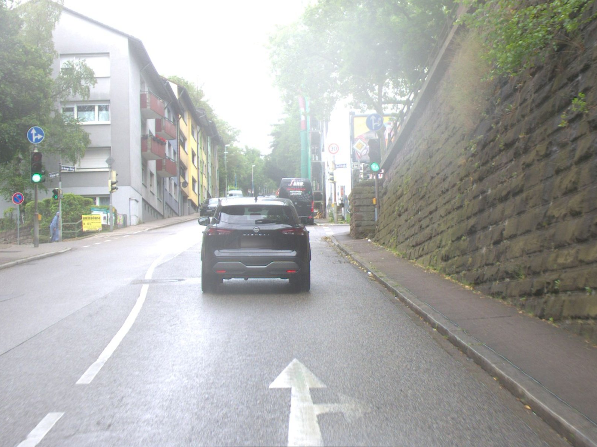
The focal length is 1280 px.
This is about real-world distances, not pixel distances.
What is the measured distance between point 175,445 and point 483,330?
6555 mm

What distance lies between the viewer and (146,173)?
77.7m

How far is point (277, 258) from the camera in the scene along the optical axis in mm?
20332

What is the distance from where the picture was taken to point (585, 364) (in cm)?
1132

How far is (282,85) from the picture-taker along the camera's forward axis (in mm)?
47023

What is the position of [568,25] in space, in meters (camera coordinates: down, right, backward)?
(-2.41, 3.31, -15.68)

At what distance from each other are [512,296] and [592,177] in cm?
365

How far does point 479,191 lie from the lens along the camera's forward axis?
21.7 metres

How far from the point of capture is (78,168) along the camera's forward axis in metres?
75.6

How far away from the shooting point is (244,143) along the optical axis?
66.6ft

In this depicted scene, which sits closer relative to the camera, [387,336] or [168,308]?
[387,336]

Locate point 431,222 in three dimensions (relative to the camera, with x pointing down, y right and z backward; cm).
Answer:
(-2, 298, -2879)

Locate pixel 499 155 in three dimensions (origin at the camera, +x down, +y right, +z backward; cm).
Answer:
(-105, 316, -2005)

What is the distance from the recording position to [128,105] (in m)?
75.7

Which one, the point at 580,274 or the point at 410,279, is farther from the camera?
the point at 410,279

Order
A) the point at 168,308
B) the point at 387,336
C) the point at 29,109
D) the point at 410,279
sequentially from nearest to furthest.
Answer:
the point at 387,336, the point at 168,308, the point at 410,279, the point at 29,109

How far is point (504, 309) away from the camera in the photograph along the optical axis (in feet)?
54.9

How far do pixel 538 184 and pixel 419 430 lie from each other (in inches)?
337

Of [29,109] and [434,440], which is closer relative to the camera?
[434,440]

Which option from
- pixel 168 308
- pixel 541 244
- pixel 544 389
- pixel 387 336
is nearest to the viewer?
pixel 544 389

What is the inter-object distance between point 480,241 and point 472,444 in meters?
12.9

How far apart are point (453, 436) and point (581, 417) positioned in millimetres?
963

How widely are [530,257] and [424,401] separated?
667 centimetres
